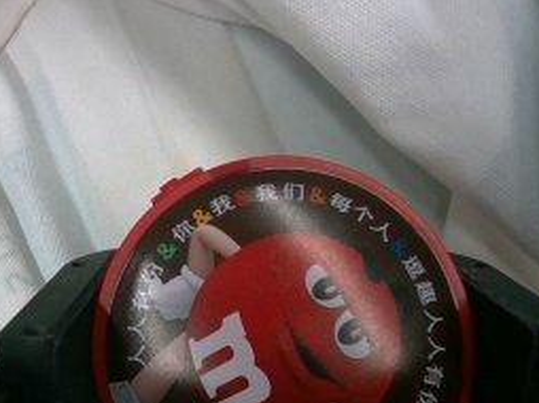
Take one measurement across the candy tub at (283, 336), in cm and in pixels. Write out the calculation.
Real size ≈ 5.6 cm
Edges: (96, 329), (470, 329)
Size in pixels = 470 - 96 = 374 px
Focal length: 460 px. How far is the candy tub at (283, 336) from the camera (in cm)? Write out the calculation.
Distance from the camera = focal length * real size / size in pixels = 460 * 5.6 / 374 = 6.9 cm
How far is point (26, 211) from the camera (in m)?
0.14
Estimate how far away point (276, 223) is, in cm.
7.9
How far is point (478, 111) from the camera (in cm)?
10.3
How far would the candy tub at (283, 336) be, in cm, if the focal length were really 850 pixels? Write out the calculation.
Distance from the camera = focal length * real size / size in pixels = 850 * 5.6 / 374 = 12.7 cm
